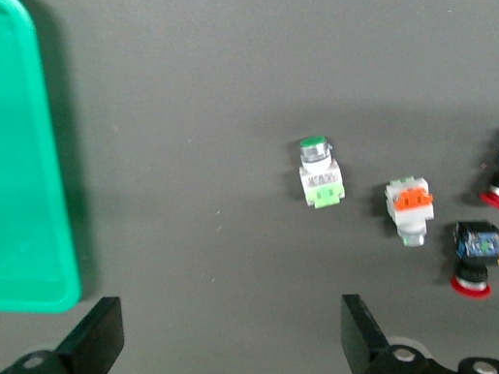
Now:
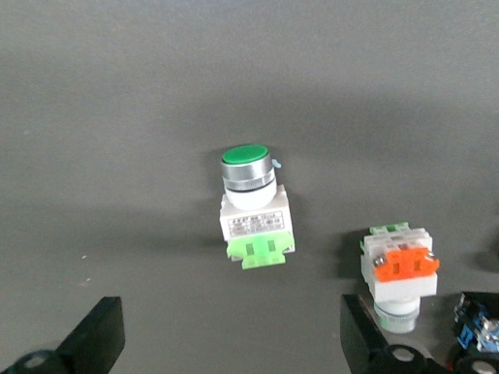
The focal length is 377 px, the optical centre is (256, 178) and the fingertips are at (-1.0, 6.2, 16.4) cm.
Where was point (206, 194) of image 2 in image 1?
[290, 167]
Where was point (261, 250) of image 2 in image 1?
[325, 195]
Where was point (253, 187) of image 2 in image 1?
[318, 159]
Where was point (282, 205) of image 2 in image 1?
[335, 168]
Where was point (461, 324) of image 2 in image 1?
[458, 242]
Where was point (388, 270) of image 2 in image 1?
[401, 204]
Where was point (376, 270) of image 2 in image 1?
[394, 204]
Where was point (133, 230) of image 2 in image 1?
[247, 191]
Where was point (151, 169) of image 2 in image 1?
[258, 155]
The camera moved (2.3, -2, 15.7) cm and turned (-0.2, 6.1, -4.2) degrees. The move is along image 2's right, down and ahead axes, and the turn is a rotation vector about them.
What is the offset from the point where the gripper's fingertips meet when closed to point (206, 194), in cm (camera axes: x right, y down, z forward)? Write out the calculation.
Match in image 1: (290, 167)
Lens distortion: small
Without the rotation = (290, 167) rotated by (0.2, -6.1, 4.2) degrees = (251, 167)
Shift in x = 251 - 206 = 45 px
Pixels from centre = 251 - 256 = -5 px
Depth = (focal length * move right - pixels from centre * move ahead) / shift = (377 * 2.3 - (-5) * 15.7) / 45 = (867.1 - (-78.5)) / 45 = 945.6 / 45 = 21.0 cm
Right of the camera = (x - centre x) * depth / focal length = (206 - 256) * 21.0 / 377 = -2.8 cm
Down from the camera = (y - centre y) * depth / focal length = (194 - 178) * 21.0 / 377 = 0.9 cm
Offset = (right, down, depth) - fingertips = (-2.8, 0.9, 21.0) - (-1.0, 6.2, 16.4) = (-1.8, -5.3, 4.6) cm
If I closed now, would that point be between the fingertips? no
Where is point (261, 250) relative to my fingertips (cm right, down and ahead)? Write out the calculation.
Match in image 1: (325, 195)
Lens distortion: small
Without the rotation = (325, 195) rotated by (0.2, -6.1, 4.2) degrees = (283, 197)
Shift in y = 197 - 250 = -53 px
Pixels from centre = 197 - 178 = 19 px
Depth = (focal length * move down - pixels from centre * move ahead) / shift = (377 * (-2) - 19 * 15.7) / (-53) = (-754 - 298.3) / (-53) = -1052.3 / (-53) = 19.9 cm
Right of the camera = (x - centre x) * depth / focal length = (261 - 256) * 19.9 / 377 = 0.3 cm
Down from the camera = (y - centre y) * depth / focal length = (250 - 178) * 19.9 / 377 = 3.8 cm
Offset = (right, down, depth) - fingertips = (0.3, 3.8, 19.9) - (-1.0, 6.2, 16.4) = (1.3, -2.4, 3.5) cm
If I closed now, would that point be between the fingertips? no
